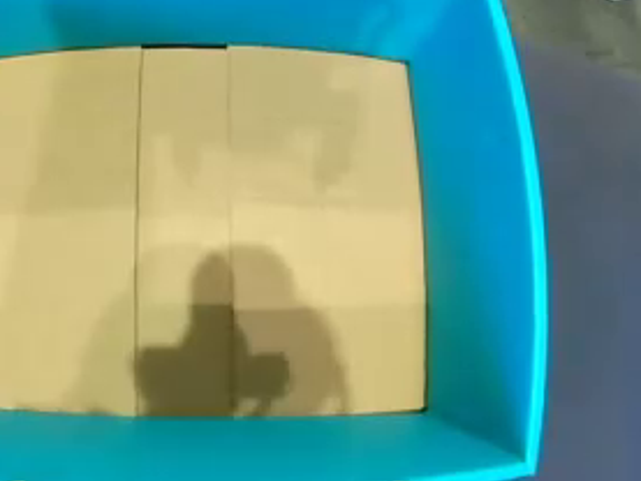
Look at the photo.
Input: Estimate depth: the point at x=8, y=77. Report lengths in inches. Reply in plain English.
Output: The estimated depth of the point at x=8, y=77 from the camera is 12.4 in.
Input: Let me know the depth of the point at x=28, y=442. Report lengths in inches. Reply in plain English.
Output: Relative to the camera, the point at x=28, y=442 sits at a depth of 8.7 in.
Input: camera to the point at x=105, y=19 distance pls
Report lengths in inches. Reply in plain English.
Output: The distance from the camera to the point at x=105, y=19 is 11.8 in.
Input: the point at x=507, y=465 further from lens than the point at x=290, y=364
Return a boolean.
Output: false
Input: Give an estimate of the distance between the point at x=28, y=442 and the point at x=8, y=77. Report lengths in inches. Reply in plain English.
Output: A string stretched from the point at x=28, y=442 to the point at x=8, y=77 would measure 11.0 in.
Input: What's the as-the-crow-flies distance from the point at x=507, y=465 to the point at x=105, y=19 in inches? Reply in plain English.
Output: A string stretched from the point at x=507, y=465 to the point at x=105, y=19 would measure 14.7 in.
